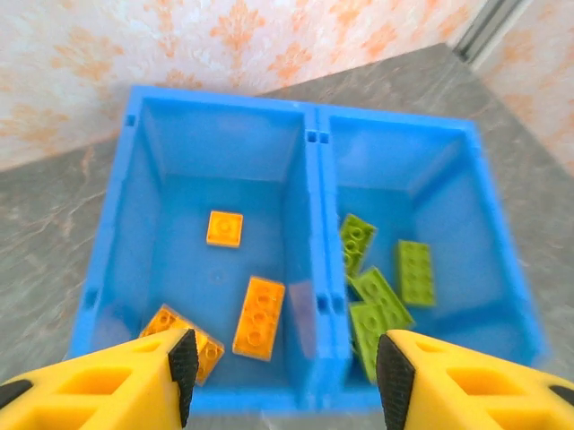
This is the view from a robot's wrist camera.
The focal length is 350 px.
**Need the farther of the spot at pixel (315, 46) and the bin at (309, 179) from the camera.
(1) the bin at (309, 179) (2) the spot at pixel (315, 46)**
2

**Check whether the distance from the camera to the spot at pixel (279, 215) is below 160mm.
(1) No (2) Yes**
1

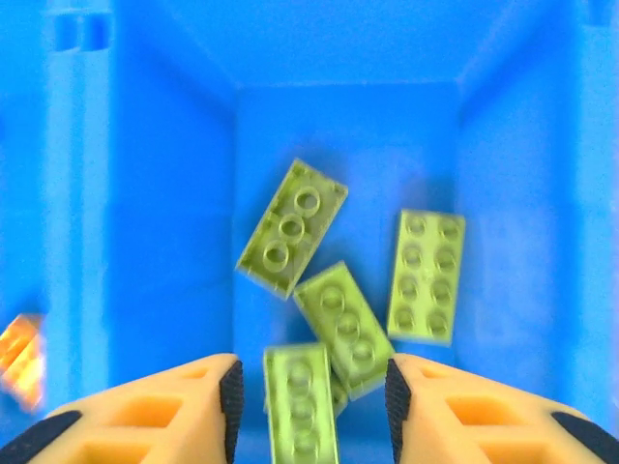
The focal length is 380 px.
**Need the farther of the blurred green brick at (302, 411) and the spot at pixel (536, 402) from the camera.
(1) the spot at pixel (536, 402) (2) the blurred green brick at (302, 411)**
2

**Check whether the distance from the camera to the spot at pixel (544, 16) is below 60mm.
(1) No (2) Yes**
1

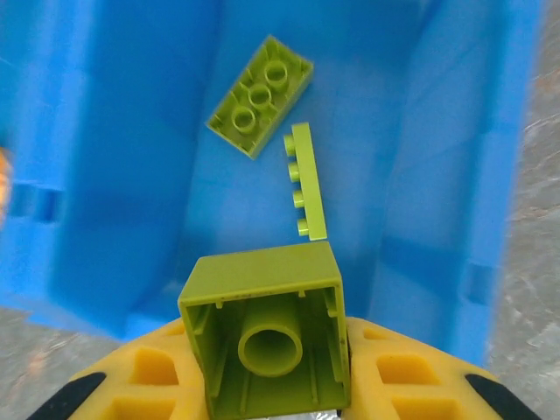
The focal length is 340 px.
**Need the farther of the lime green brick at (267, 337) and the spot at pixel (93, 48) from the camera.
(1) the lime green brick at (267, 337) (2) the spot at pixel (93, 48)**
2

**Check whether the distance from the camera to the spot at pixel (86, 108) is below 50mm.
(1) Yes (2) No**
2

